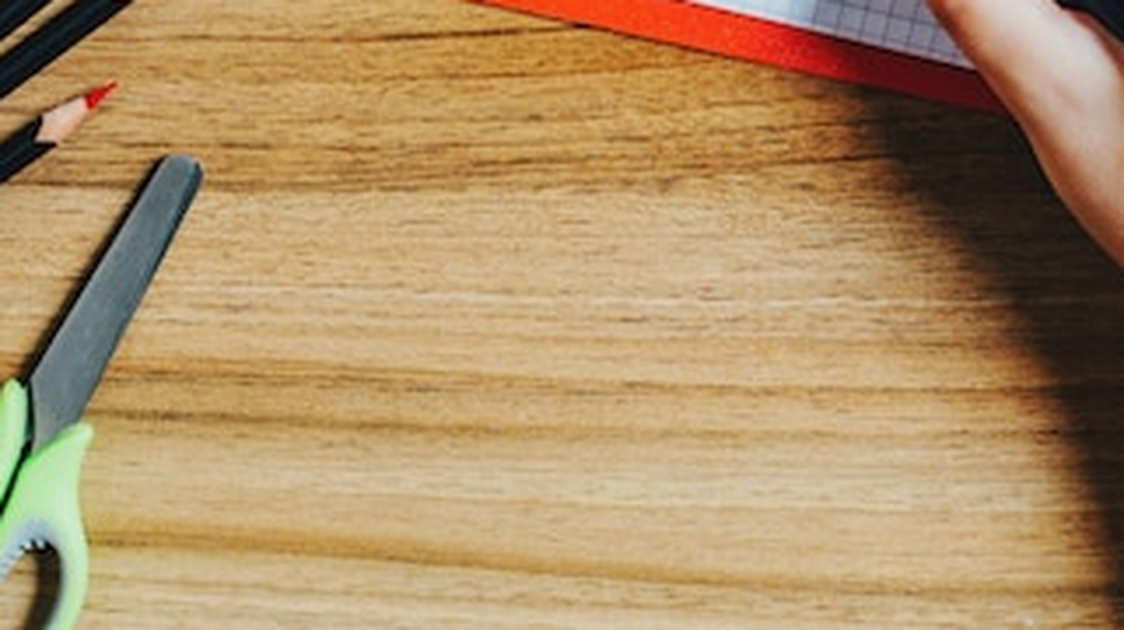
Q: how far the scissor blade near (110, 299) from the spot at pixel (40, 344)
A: roughly 2.0 centimetres
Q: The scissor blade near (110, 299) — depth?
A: Looks like 65.2 centimetres.
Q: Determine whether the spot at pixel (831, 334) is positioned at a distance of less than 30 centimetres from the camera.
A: no
